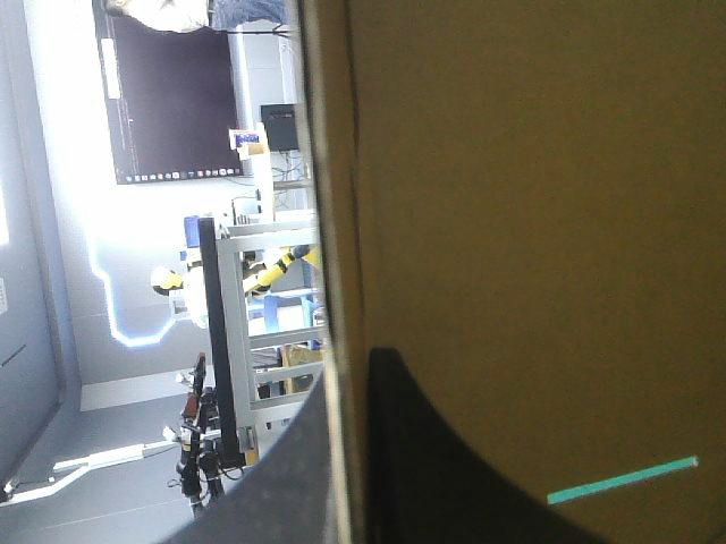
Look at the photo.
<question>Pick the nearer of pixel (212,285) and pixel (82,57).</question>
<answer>Pixel (212,285).</answer>
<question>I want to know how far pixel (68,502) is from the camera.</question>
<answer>17 feet.</answer>
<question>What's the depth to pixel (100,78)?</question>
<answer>19 feet.</answer>
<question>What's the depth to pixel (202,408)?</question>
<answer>9 feet.</answer>
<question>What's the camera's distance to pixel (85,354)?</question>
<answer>21 feet.</answer>
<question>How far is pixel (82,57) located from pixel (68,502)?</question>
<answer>14 feet.</answer>
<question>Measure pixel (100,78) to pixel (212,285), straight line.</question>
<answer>15 feet.</answer>
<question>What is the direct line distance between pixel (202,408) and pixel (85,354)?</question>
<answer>13 feet.</answer>
